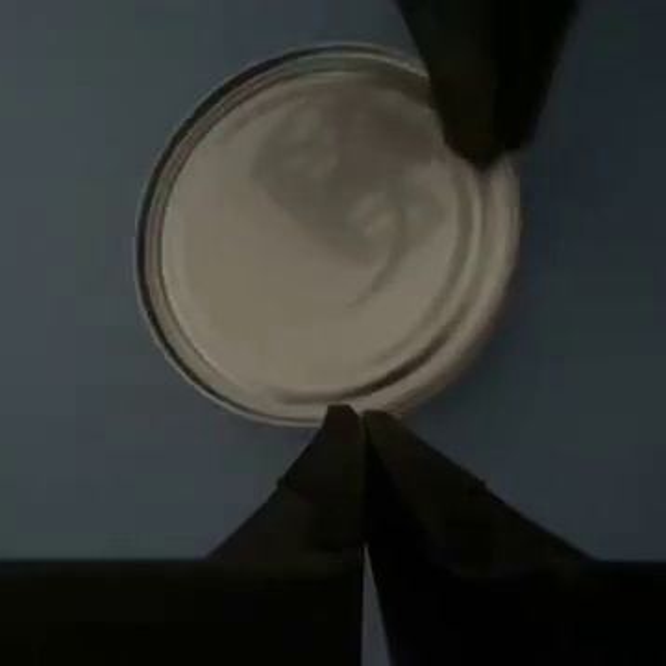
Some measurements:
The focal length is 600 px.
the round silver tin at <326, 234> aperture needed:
3.2 inches.
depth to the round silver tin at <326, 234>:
5.6 inches.
